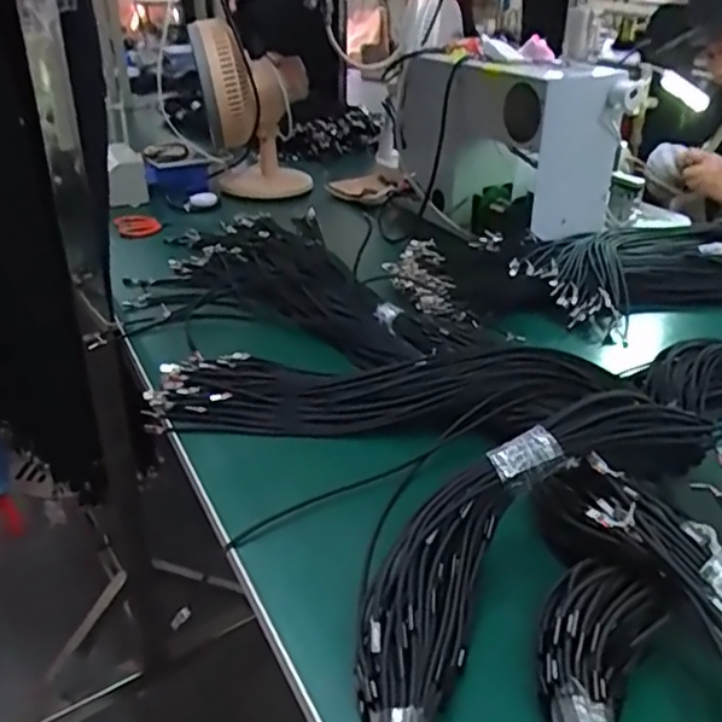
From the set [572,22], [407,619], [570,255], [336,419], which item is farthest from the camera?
[572,22]

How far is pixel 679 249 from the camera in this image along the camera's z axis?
3.603 ft

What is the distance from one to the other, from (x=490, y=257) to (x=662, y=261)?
0.847ft

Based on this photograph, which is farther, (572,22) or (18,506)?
(18,506)

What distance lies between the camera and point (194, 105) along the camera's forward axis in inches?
82.58

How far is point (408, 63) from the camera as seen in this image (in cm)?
120.5

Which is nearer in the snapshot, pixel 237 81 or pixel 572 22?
pixel 572 22

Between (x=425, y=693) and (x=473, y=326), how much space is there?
1.886 feet

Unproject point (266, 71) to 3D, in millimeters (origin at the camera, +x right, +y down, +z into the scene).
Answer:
(-178, -542, 1316)

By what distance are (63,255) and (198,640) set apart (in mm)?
728

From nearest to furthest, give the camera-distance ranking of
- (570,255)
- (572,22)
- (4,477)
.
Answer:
(570,255) → (572,22) → (4,477)

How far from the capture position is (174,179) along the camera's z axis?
147.6 centimetres

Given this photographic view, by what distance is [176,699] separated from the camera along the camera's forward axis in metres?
1.225

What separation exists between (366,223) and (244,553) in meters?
0.906

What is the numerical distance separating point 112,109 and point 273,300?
65.42 inches

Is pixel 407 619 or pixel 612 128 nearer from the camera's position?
pixel 407 619

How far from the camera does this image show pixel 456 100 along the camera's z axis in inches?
44.09

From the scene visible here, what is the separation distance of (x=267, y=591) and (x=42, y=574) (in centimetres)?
124.1

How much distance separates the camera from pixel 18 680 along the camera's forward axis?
1.568 metres

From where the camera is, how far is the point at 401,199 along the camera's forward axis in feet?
4.389

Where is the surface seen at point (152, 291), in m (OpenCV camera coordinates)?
(-0.315, -0.105, 1.063)

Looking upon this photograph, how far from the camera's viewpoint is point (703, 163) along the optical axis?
1292 mm

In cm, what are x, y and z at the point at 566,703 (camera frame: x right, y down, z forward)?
(12.0, 20.0, 41.1)
